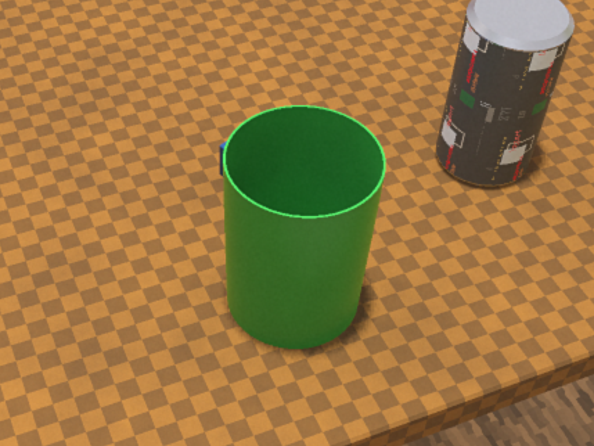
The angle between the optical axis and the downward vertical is 43°.
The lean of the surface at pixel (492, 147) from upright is 0°.
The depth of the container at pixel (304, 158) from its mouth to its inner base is 11.0 centimeters.
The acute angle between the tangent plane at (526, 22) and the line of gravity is 90°.
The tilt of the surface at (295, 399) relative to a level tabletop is 0°.
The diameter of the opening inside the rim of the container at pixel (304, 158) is 8.4 centimeters.
